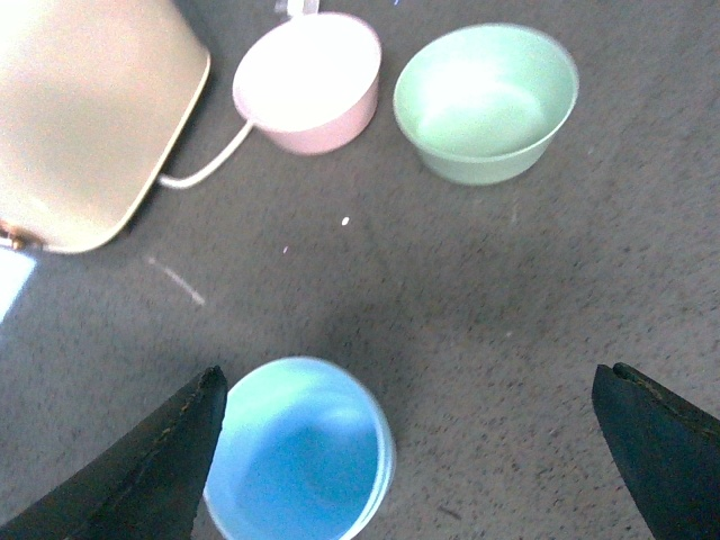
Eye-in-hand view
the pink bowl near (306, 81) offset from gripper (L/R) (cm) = 5.6 left
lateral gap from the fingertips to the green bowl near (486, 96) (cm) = 8.9 right
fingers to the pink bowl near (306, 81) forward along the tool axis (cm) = 34.6
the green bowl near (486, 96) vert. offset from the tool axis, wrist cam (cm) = 1.7 up
